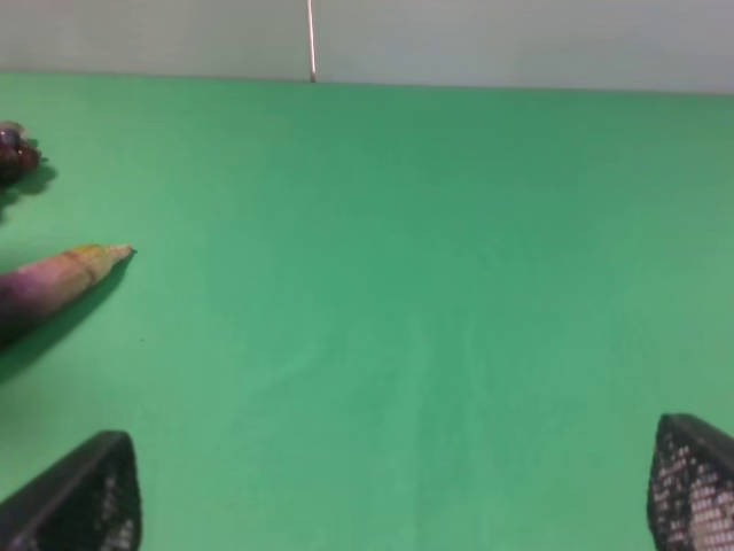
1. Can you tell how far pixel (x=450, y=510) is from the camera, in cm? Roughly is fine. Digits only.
37
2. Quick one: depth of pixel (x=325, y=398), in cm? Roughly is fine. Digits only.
42
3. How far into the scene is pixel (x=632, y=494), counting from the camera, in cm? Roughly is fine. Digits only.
38
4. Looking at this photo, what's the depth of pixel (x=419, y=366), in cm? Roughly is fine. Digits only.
43
